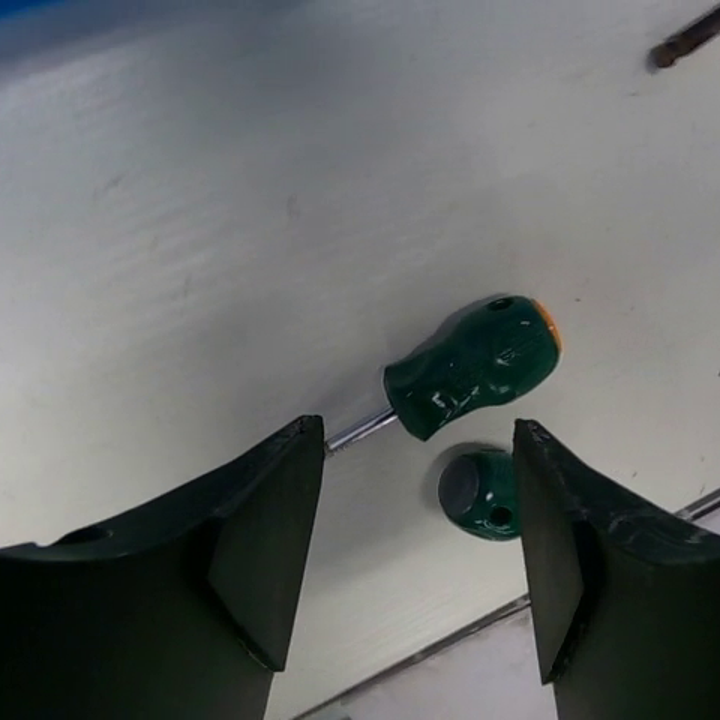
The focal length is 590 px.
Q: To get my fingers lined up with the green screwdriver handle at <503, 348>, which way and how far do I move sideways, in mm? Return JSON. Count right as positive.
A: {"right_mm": 26}
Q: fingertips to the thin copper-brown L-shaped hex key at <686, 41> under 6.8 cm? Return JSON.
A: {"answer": false}
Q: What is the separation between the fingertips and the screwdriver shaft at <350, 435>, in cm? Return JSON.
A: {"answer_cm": 7.1}
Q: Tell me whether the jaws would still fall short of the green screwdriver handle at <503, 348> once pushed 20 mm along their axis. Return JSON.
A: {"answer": true}
